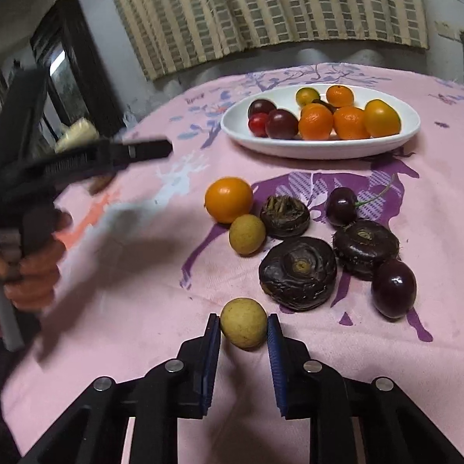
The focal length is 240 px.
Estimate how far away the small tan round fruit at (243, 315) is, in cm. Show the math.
Actual span: about 2.8 cm
Edge pixels: (243, 297), (243, 350)
Apparent span = 350 - 297 = 53 px
Distance from the camera = focal length * actual span / apparent span = 240 * 2.8 / 53 = 12.7 cm
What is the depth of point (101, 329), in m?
0.16
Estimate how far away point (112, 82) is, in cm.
111.1
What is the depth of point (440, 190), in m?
0.15
